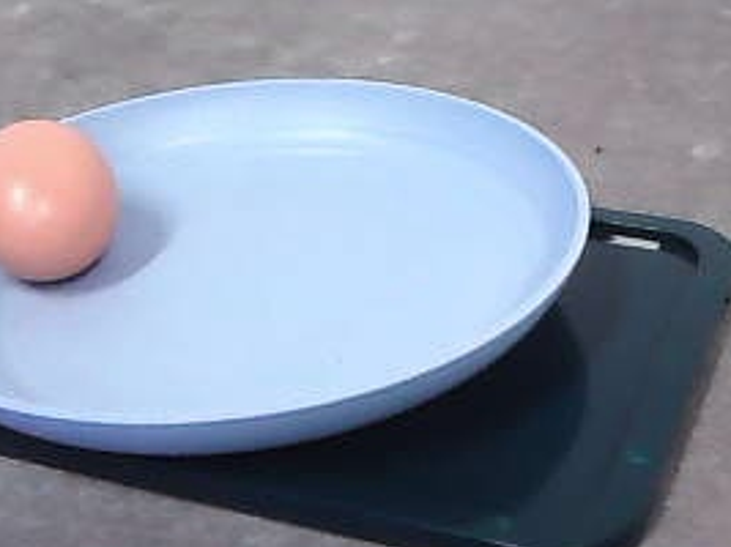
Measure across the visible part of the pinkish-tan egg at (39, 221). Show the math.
Actual span ≈ 4.9 cm
Edge pixels: (39, 121), (39, 280)
Apparent span = 280 − 121 = 159 px
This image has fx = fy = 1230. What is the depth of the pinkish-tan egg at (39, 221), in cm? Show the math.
Depth = focal length × actual span ÷ apparent span = 1230 × 4.9 ÷ 159 = 37.9 cm
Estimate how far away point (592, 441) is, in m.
0.319
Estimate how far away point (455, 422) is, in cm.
32.5
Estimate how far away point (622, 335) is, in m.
0.360
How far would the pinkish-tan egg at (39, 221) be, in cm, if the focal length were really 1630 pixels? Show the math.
Depth = focal length × actual span ÷ apparent span = 1630 × 4.9 ÷ 159 = 50.2 cm
